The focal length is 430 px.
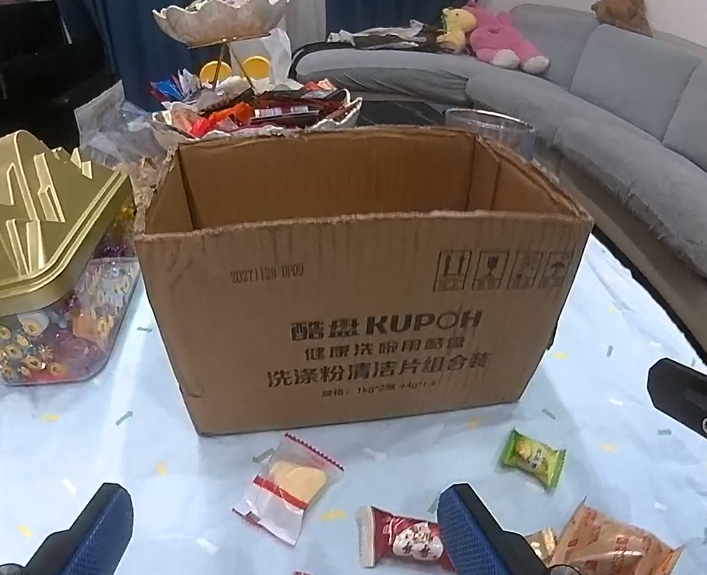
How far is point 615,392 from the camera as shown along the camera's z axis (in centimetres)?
30.6

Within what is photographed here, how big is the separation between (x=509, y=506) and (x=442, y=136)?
10.36 inches

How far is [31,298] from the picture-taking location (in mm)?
232

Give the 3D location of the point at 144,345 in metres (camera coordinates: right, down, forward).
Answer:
(-0.172, 0.044, 0.324)

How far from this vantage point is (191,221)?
0.311m

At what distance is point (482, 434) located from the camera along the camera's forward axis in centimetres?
27.1

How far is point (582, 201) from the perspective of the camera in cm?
121.5

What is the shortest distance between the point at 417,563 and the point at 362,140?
280 millimetres

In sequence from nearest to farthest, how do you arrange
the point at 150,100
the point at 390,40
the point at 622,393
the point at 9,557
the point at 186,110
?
the point at 9,557
the point at 622,393
the point at 186,110
the point at 390,40
the point at 150,100

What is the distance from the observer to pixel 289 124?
49.6 centimetres

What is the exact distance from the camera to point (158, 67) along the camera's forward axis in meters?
2.102

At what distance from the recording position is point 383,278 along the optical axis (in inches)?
7.97

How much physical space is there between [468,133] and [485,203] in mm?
57

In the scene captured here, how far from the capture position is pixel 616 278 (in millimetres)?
435

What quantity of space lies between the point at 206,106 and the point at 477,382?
57.5 centimetres

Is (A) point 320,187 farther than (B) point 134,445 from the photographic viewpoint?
Yes

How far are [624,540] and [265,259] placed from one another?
244 millimetres

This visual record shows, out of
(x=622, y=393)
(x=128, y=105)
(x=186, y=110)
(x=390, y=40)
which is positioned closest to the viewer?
(x=622, y=393)

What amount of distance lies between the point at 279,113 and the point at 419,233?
372mm

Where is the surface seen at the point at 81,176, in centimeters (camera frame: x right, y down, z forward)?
(-23.3, -11.0, 31.9)

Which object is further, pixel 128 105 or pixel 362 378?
pixel 128 105

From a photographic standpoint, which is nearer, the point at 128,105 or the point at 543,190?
the point at 543,190

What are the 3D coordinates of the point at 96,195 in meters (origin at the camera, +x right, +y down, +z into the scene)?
(-0.223, -0.093, 0.330)
